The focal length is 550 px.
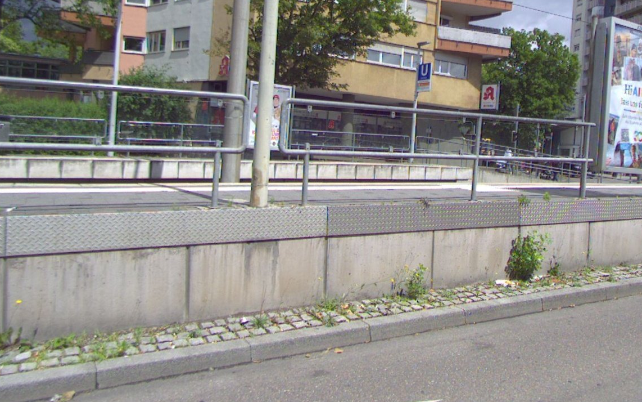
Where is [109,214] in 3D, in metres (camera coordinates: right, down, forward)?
(-1.50, 0.09, 4.09)

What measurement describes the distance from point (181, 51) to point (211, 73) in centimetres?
296

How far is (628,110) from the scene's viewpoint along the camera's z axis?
697 centimetres

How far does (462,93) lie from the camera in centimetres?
3342

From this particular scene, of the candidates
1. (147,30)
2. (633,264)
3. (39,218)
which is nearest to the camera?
(39,218)

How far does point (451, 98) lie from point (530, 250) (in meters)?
28.6

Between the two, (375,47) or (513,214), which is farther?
(375,47)

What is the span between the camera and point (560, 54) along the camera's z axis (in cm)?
3967

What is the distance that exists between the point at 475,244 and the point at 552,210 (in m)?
1.21

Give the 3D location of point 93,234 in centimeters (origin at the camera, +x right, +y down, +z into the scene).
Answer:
(-159, 22, 403)

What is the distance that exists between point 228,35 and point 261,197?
571 cm

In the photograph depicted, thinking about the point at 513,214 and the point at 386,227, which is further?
the point at 513,214

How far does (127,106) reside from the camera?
2353cm

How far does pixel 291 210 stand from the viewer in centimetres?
476

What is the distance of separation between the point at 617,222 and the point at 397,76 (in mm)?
25483

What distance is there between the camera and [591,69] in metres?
6.65

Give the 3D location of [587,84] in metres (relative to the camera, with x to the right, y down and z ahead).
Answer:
(3.34, -1.40, 6.65)

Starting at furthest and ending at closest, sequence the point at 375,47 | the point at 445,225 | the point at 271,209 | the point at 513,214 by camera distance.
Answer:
1. the point at 375,47
2. the point at 513,214
3. the point at 445,225
4. the point at 271,209

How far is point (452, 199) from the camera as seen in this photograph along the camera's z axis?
18.4 ft

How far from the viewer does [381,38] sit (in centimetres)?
3067

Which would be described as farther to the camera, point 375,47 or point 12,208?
point 375,47

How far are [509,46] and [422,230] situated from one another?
128 feet

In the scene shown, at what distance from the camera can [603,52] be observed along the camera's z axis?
6596mm
